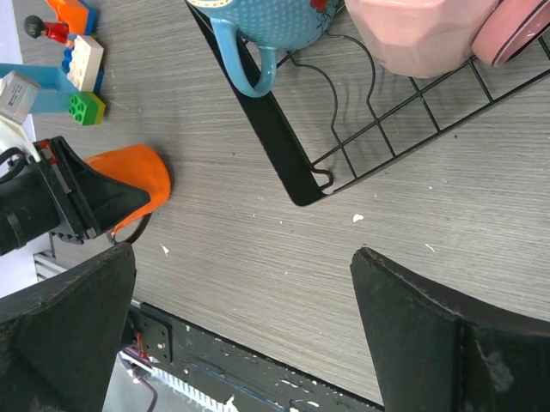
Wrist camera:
1. Please verify whether the lens is less than 0.7 m from the spot at pixel (412,88). Reply YES or NO.
YES
2. Need the closer of the spot at pixel (379,20) and the spot at pixel (363,157) to the camera.
Looks like the spot at pixel (379,20).
3. Depth ordering question: the spot at pixel (270,389) in front of the spot at pixel (98,188) relative to the camera? Reply YES or NO.
NO
4. Is it the spot at pixel (530,69) or the spot at pixel (28,24) that's closer to the camera?
The spot at pixel (530,69) is closer to the camera.
5. What's the as-the-crow-flies distance from the spot at pixel (363,157) to the spot at pixel (270,389)?
Estimated: 0.309 m.
6. Give an estimate of the distance between the spot at pixel (379,20) and the spot at pixel (98,188).
I get 0.295 m.
7. What is the distance between the spot at pixel (530,69) and the spot at pixel (28,24), measured point to point?
It comes to 0.505 m.
